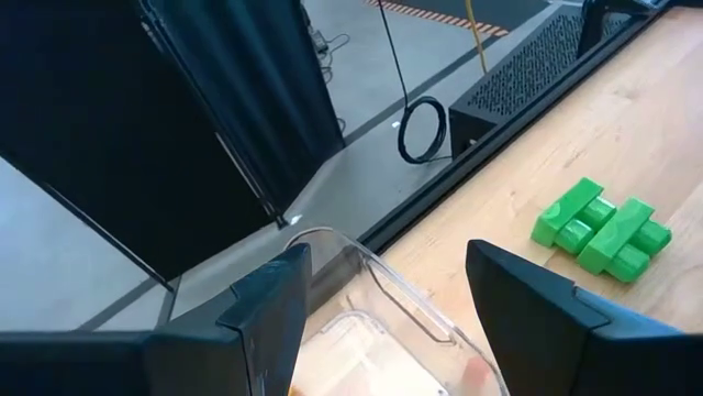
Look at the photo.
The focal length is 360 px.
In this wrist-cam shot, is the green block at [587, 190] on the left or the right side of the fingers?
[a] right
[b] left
a
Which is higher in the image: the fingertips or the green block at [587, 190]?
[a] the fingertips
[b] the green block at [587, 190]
b
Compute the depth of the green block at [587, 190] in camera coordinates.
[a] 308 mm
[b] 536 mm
a
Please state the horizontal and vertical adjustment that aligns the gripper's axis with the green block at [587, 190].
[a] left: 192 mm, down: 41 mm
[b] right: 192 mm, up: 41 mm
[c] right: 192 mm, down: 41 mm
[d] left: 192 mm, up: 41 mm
c
